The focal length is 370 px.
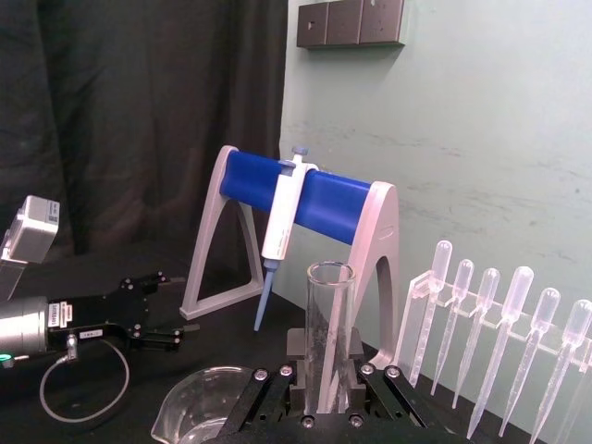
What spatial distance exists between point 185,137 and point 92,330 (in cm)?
57.1

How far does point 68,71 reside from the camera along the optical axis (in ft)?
2.171

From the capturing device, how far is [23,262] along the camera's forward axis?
301 mm

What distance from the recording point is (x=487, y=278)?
325 millimetres

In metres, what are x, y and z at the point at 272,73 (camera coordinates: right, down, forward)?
(-0.056, -0.367, 0.892)

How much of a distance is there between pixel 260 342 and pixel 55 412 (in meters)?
0.269

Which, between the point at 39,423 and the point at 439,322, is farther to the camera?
the point at 439,322

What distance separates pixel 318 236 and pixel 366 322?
0.266 meters

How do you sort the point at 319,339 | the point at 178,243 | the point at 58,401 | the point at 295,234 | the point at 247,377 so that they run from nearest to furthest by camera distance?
the point at 319,339 < the point at 247,377 < the point at 58,401 < the point at 178,243 < the point at 295,234

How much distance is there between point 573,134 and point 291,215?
48.8 cm

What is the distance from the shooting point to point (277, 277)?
1.188m

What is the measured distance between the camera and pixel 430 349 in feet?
2.830

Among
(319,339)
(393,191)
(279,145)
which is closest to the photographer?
(319,339)

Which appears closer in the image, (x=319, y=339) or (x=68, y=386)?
(x=319, y=339)

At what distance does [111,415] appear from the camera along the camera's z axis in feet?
1.348

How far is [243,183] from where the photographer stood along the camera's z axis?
1.730 ft

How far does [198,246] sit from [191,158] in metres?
0.358

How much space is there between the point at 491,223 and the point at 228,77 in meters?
0.657

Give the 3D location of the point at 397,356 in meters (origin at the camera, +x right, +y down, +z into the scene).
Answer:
(0.110, 0.145, 0.392)

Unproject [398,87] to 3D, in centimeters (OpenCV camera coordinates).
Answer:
(21.3, -28.0, 75.0)

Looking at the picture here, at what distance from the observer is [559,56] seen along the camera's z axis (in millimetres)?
571

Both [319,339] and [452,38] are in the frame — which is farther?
[452,38]

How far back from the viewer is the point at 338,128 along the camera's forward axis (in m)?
0.867
